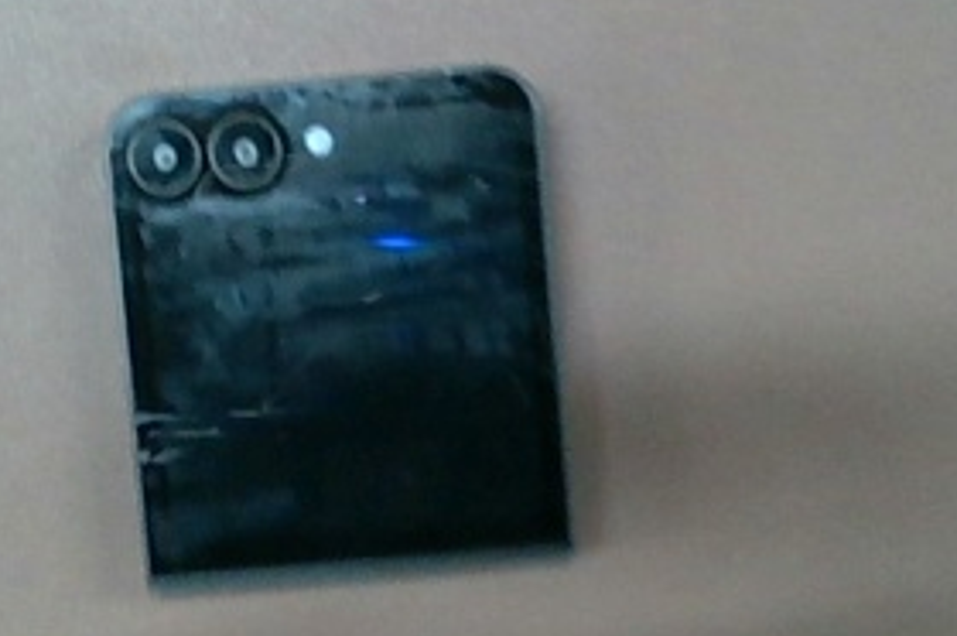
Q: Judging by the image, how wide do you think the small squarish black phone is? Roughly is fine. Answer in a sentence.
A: To fit around the small squarish black phone, the fingers should spread 7 cm.
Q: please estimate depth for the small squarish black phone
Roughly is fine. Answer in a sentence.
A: The z-distance from the camera to the small squarish black phone is 22 cm.
